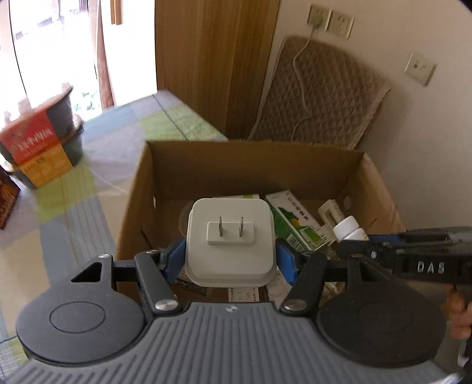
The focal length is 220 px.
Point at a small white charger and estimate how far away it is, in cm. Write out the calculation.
Position in the image: (230, 251)
Endpoints: (230, 198), (230, 287)
Apparent span = 287 - 198 = 89 px
Real span ≈ 5.9 cm
Distance = focal length · real span / apparent span = 220 · 5.9 / 89 = 14.6 cm
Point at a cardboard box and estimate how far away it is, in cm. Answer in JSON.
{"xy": [176, 174], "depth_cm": 31.3}
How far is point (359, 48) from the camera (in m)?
0.51
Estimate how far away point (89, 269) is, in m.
0.08
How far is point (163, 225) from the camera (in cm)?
33.1
